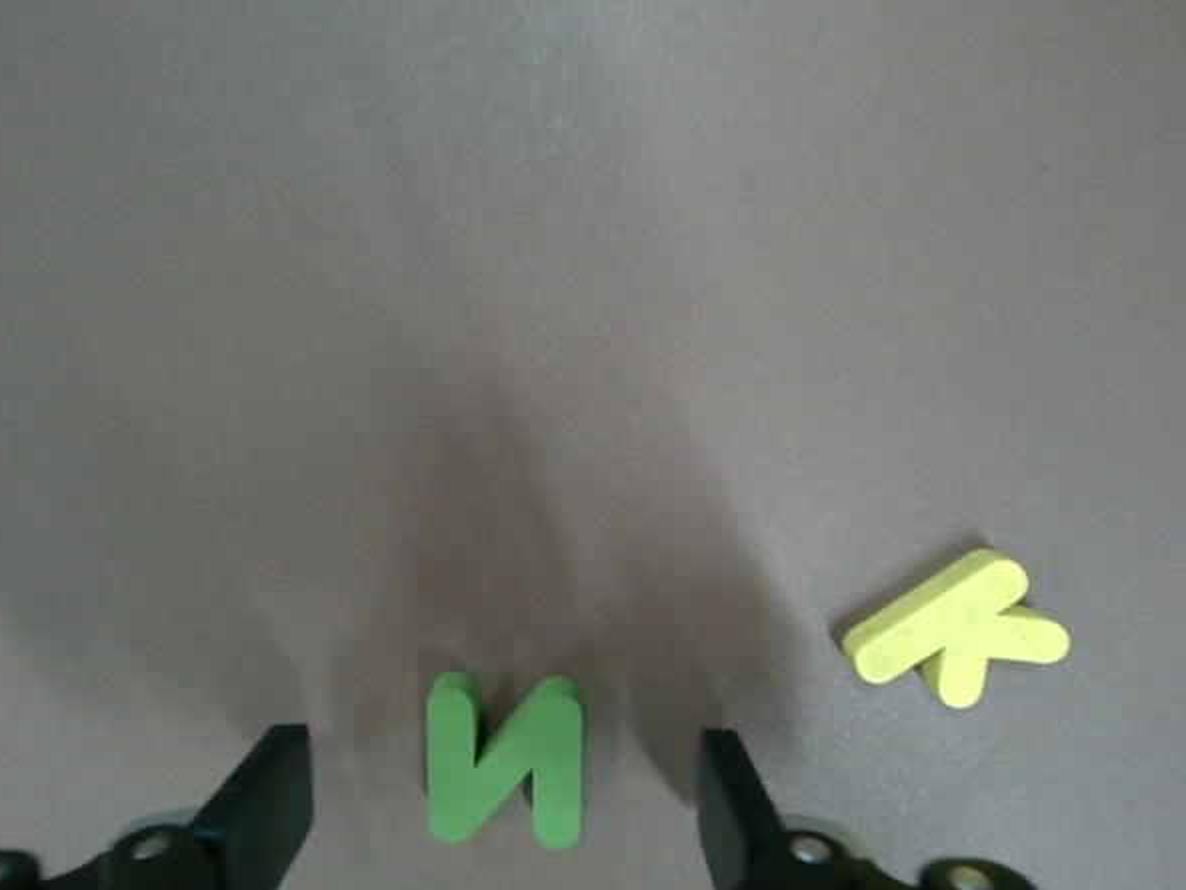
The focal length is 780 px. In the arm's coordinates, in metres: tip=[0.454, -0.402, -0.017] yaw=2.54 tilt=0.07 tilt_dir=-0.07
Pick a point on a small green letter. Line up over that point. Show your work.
Small green letter: pixel (535, 745)
Spot straight below the gripper: (503, 781)
Offset right in the picture ≈ 0.008 m
Offset up in the picture ≈ 0.016 m
Picture right, in the arm's axes = (cos(yaw), sin(yaw)) = (cos(2.54), sin(2.54)) = (-0.824, 0.566)
Picture up, in the arm's axes = (-sin(yaw), cos(yaw)) = (-0.566, -0.824)
Move = offset right * picture right + offset up * picture up = 0.008 * (-0.824, 0.566) + 0.016 * (-0.566, -0.824) = (-0.016, -0.009) m
Goal = tip + move = (0.454, -0.402) + (-0.016, -0.009) = (0.438, -0.411) m
Distance to move = sqrt((-0.016)^2 + (-0.009)^2) = 0.018 m
Lined up already (within 0.02 m)? 0.018 < 0.02, so yes
